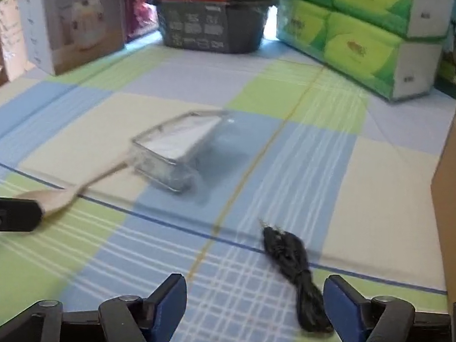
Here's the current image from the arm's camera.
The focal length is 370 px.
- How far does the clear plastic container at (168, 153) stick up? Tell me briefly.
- It stands 1.6 inches high.
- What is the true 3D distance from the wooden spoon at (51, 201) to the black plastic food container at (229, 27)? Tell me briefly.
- Best guess: 13.7 inches.
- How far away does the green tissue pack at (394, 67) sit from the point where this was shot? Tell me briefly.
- The green tissue pack at (394, 67) sits about 15.2 inches away.
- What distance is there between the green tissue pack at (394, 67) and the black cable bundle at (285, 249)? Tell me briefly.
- I'd say 10.9 inches.
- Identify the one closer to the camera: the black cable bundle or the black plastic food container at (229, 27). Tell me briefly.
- Going with the black cable bundle.
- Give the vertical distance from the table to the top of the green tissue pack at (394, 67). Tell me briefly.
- It reaches 3.0 inches.
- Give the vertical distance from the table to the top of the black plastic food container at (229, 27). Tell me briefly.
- Its top is 2.9 inches up.
